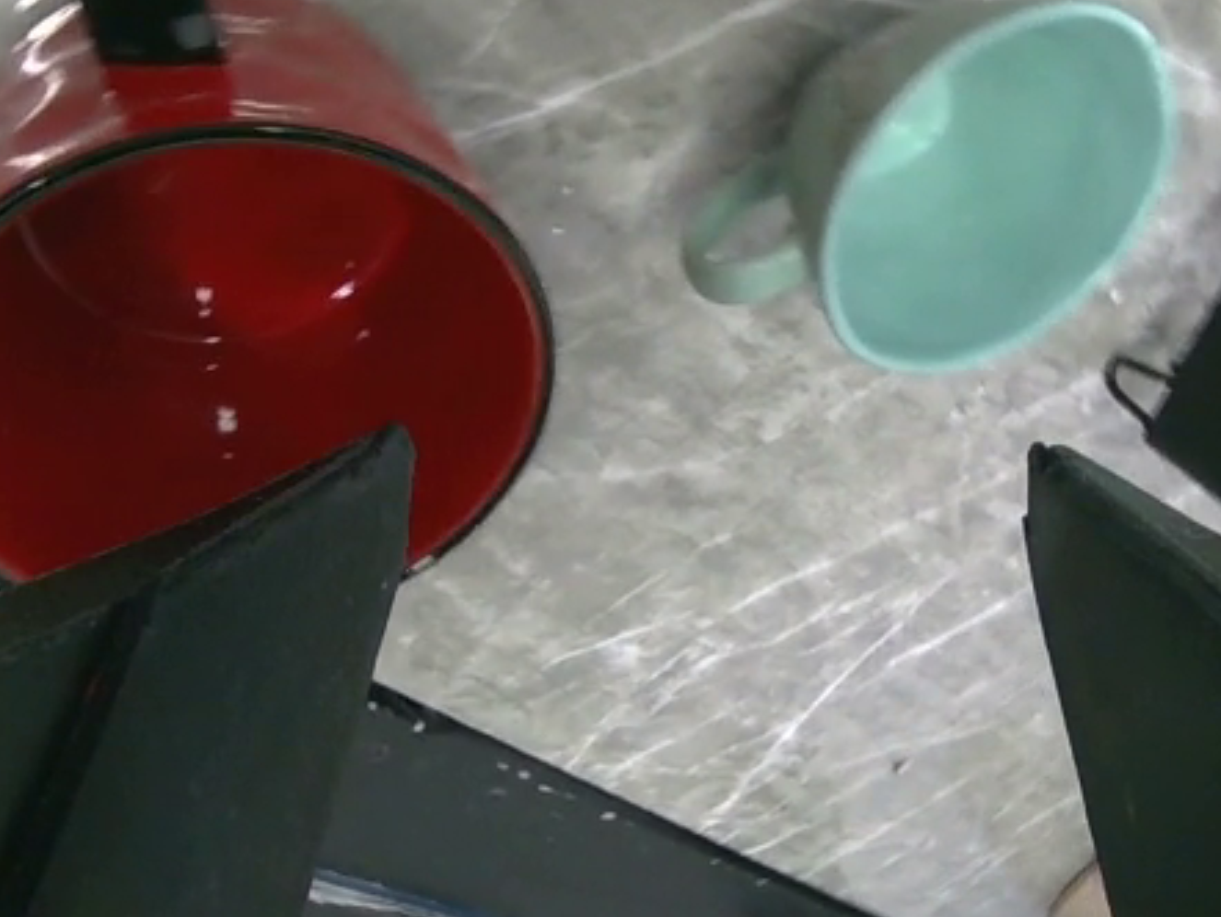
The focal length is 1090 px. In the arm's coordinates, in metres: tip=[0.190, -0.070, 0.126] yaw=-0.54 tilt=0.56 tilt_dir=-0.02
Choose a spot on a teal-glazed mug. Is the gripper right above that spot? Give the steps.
Teal-glazed mug: at (968, 167)
Spot straight below the gripper: (472, 125)
Offset right in the image ~ 0.124 m
Offset up in the image ~ -0.030 m
Image right, in the arm's axes = (cos(yaw), sin(yaw)) = (cos(-0.54), sin(-0.54)) = (0.858, -0.514)
Image up, in the arm's axes = (-sin(yaw), cos(yaw)) = (0.514, 0.858)
Move = offset right * image right + offset up * image up = 0.124 * (0.858, -0.514) + (-0.030) * (0.514, 0.858) = (0.091, -0.089) m
Goal = tip + move = (0.190, -0.070) + (0.091, -0.089) = (0.281, -0.159) m
Distance to move = sqrt(0.091**2 + (-0.089)**2) = 0.127 m
Lined up (within 0.02 m)? 0.127 >= 0.02, so no
